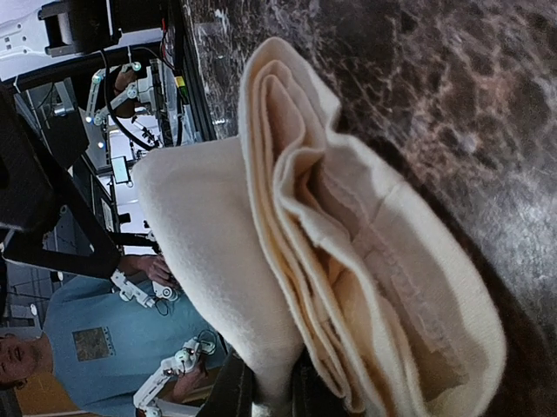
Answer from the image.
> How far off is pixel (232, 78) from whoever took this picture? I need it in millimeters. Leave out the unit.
130
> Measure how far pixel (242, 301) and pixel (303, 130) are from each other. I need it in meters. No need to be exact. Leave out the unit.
0.04
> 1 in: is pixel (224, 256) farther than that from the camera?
Yes.
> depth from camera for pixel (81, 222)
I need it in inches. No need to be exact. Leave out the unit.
5
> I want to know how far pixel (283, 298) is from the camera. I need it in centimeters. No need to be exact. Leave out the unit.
7
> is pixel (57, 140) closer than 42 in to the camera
Yes.
